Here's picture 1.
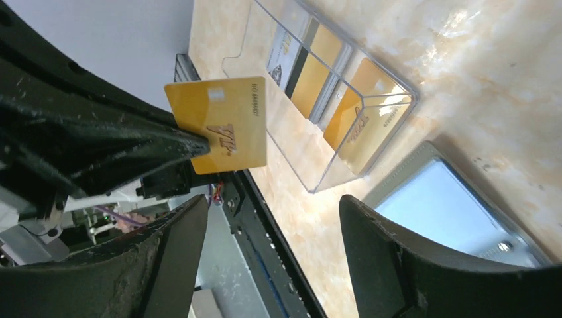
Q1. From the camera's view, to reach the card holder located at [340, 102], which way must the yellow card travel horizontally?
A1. Right.

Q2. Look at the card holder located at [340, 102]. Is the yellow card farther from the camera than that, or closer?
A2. Closer.

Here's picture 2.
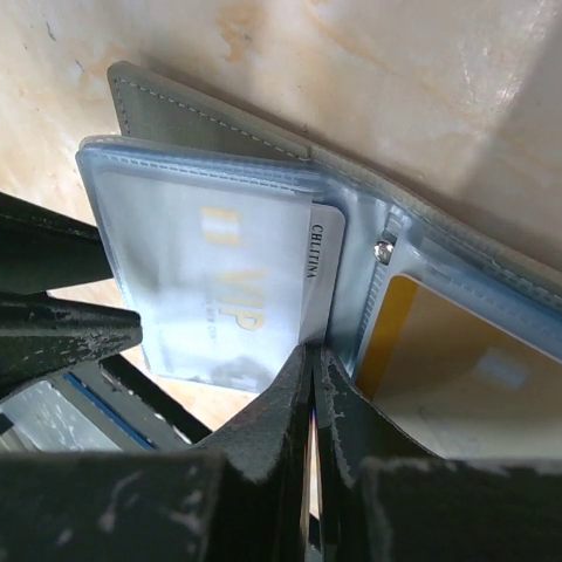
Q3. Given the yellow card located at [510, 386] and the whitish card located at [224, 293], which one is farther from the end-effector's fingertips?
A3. The yellow card.

